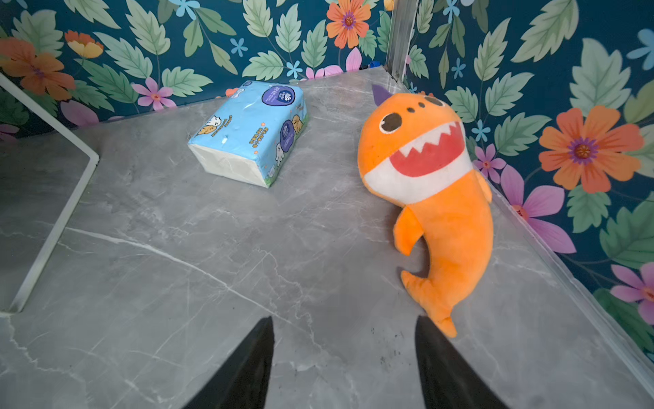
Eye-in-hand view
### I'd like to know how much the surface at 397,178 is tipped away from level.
approx. 65°

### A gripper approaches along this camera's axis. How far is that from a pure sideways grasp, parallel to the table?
approx. 56°

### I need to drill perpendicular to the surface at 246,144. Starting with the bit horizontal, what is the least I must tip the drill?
approx. 83°

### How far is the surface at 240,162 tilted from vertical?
approx. 3°

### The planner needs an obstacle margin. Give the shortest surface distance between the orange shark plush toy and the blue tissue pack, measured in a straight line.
approx. 3.9 in

